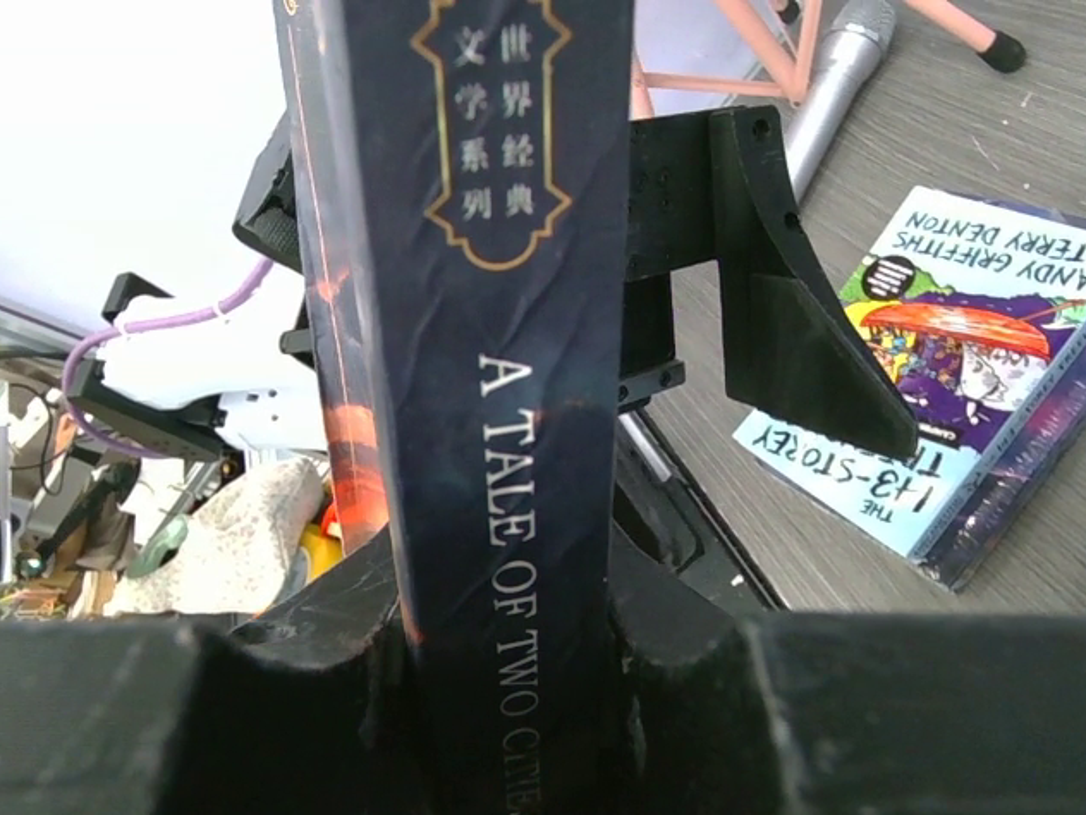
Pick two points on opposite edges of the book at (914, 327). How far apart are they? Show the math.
Physical size: about 13.7 cm
Endpoints: (849, 279), (1034, 414)
Size in pixels = sqrt((1034 - 849)^2 + (414 - 279)^2) = 229 px
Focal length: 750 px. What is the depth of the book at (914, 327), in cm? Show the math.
Distance = focal length * physical size / size in pixels = 750 * 13.7 / 229 = 44.9 cm
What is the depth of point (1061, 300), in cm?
39.0
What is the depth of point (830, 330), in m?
0.222
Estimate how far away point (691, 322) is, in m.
0.628
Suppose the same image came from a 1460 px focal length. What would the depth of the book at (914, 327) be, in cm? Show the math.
Distance = focal length * physical size / size in pixels = 1460 * 13.7 / 229 = 87.3 cm
